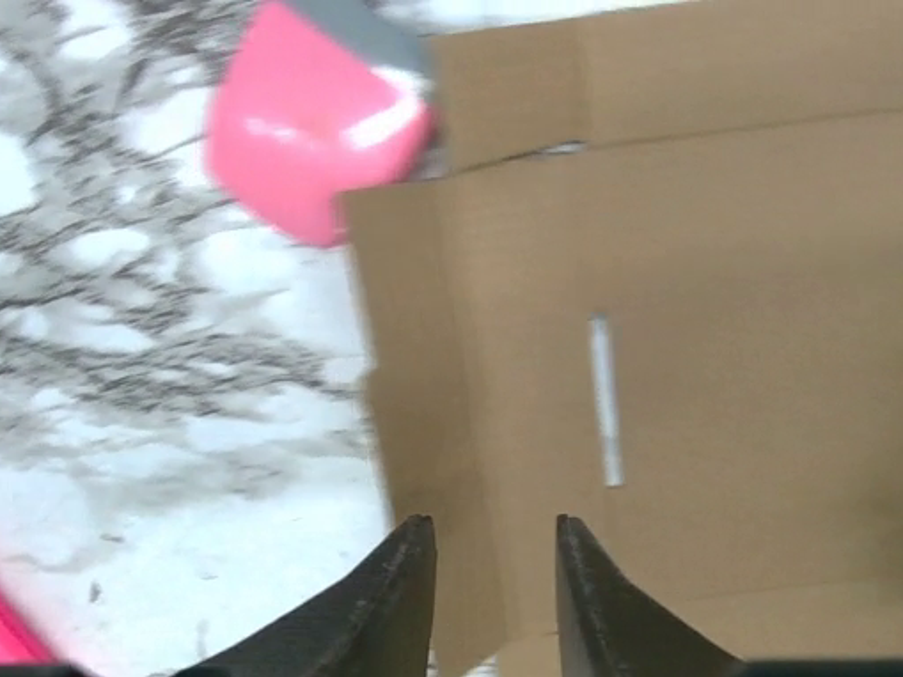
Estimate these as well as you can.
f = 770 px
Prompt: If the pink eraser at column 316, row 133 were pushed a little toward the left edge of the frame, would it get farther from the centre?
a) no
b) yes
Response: b)

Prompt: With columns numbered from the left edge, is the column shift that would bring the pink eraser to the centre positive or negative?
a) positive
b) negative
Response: a)

